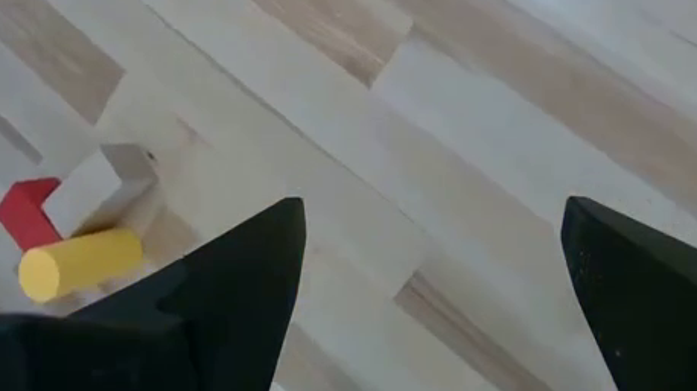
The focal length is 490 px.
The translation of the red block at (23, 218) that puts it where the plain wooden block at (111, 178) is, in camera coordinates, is 7 centimetres to the right, 3 centimetres up and 2 centimetres back.
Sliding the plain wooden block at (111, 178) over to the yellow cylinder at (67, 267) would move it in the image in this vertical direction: down.
